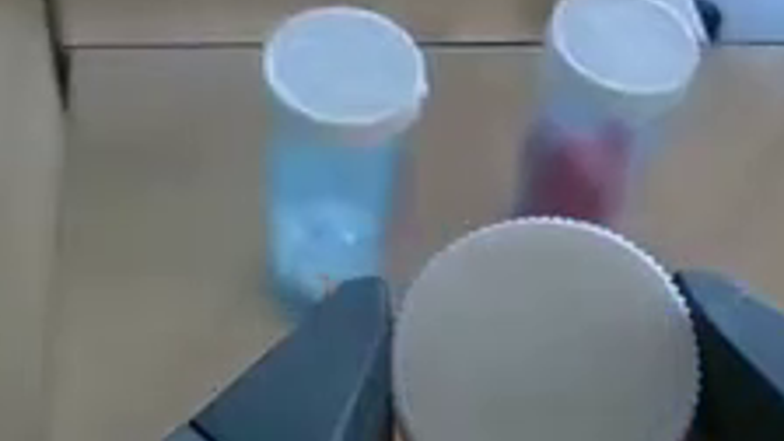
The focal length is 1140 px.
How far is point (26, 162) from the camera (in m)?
0.41
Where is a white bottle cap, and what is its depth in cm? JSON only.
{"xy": [617, 36], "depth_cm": 19.7}
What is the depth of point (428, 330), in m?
0.09
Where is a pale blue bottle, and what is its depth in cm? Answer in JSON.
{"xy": [348, 71], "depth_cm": 18.2}
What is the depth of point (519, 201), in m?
0.23
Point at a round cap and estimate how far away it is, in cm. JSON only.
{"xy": [540, 355], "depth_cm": 9.2}
